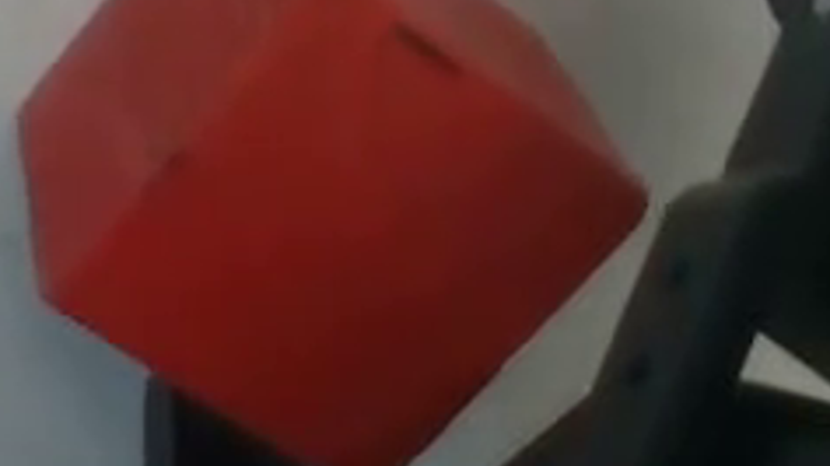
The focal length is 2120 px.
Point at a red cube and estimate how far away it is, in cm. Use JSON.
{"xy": [316, 173], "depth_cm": 22.5}
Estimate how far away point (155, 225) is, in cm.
22.6
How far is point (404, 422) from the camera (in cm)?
24.5
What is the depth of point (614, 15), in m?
0.273
